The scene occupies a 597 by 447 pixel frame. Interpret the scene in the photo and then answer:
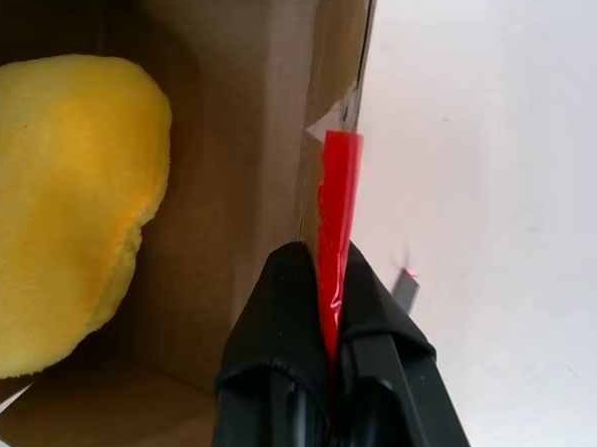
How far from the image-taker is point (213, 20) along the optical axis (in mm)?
144

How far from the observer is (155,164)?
12.7 cm

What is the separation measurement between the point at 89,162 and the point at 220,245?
0.184 feet

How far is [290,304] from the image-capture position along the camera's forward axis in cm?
6.4

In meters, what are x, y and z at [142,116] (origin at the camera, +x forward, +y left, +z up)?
(0.124, 0.050, 0.034)

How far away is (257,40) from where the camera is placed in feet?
0.464

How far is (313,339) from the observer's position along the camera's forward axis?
59 mm

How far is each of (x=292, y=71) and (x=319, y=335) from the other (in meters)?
0.106

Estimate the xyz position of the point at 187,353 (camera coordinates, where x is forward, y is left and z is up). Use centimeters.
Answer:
(15.8, 4.5, -5.2)

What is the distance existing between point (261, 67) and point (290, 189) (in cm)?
4.6

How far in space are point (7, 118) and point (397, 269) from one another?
165 mm

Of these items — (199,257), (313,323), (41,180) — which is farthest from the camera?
(199,257)

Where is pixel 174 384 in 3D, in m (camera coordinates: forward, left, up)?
(0.154, 0.049, -0.064)

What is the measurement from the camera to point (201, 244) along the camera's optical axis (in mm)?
152

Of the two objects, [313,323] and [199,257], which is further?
[199,257]

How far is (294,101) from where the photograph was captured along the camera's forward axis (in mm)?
140

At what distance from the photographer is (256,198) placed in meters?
0.148

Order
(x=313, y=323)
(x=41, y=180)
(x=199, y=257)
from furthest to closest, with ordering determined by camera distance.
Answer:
(x=199, y=257)
(x=41, y=180)
(x=313, y=323)

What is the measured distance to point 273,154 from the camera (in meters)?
0.145

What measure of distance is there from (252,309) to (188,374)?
11.3 cm

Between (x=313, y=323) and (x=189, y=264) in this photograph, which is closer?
(x=313, y=323)

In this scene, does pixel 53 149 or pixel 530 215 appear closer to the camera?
pixel 53 149

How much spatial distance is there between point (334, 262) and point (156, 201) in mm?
86
